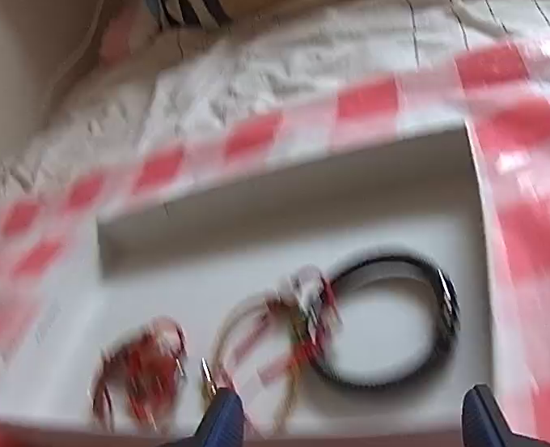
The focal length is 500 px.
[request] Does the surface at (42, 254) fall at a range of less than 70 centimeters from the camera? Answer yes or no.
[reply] Yes
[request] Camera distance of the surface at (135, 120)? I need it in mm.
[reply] I'd say 703 millimeters.
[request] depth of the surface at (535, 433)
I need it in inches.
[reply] Depth: 5.8 inches.
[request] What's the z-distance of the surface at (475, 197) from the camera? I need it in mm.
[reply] The camera is 259 millimeters from the surface at (475, 197).
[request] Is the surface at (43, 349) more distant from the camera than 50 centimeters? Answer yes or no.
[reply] No
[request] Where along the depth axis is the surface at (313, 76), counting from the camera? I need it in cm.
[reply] The camera is 54.5 centimeters from the surface at (313, 76).
